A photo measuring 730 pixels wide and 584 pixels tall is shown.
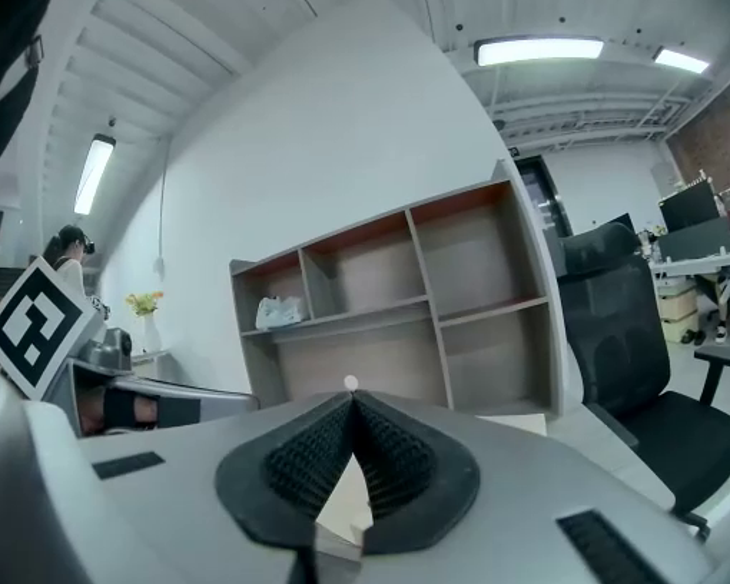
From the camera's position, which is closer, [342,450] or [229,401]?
[342,450]

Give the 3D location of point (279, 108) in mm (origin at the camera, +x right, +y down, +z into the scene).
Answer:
(-406, -902, 809)

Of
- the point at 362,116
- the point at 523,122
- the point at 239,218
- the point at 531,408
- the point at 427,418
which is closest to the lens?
the point at 427,418

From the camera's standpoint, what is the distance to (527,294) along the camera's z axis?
482mm

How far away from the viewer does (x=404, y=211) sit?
1.598 ft

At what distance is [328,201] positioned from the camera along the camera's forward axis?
71.3cm

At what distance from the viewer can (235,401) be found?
0.126 m

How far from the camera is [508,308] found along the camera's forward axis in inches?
16.26

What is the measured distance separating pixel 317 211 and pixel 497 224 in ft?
1.905

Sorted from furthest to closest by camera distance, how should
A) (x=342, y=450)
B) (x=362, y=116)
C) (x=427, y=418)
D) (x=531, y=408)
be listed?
(x=362, y=116) > (x=531, y=408) > (x=342, y=450) > (x=427, y=418)

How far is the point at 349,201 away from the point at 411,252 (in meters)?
0.272

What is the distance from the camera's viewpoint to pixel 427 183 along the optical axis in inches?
23.45

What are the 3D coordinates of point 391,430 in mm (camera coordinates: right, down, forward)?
(11, 53, 74)

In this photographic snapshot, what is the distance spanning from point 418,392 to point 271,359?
540 mm

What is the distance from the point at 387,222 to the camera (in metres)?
0.546

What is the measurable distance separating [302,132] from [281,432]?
102.5 cm

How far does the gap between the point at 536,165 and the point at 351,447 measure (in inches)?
157.20

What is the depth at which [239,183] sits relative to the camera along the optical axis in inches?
34.75

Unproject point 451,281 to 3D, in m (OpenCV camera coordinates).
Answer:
(0.240, -0.029, 0.576)

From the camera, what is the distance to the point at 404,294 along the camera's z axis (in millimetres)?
626

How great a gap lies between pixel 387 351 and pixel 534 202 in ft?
10.953

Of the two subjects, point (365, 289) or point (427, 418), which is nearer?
point (427, 418)

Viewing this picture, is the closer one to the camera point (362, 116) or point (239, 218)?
point (362, 116)
